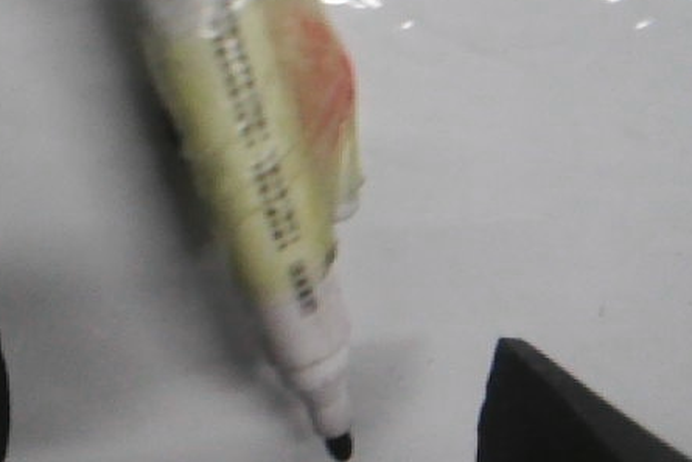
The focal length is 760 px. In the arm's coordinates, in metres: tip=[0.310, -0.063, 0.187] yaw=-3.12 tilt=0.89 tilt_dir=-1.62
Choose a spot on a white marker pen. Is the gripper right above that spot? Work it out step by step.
White marker pen: at (248, 161)
Where the gripper would land: (220, 441)
Gap right in the picture ≈ -0.003 m
Gap up in the picture ≈ 0.025 m
Picture right, in the arm's axes = (cos(yaw), sin(yaw)) = (cos(-3.12), sin(-3.12)) = (-1.000, -0.022)
Picture up, in the arm's axes = (-sin(yaw), cos(yaw)) = (0.022, -1.000)
Move = gap right × picture right + gap up × picture up = -0.003 × (-1.000, -0.022) + 0.025 × (0.022, -1.000) = (0.004, -0.025) m
Goal = tip + move = (0.310, -0.063) + (0.004, -0.025) = (0.314, -0.088) m
Distance to move = √(0.004² + (-0.025)²) = 0.025 m
Lined up (within 0.02 m)? 0.025 ≥ 0.02, so no
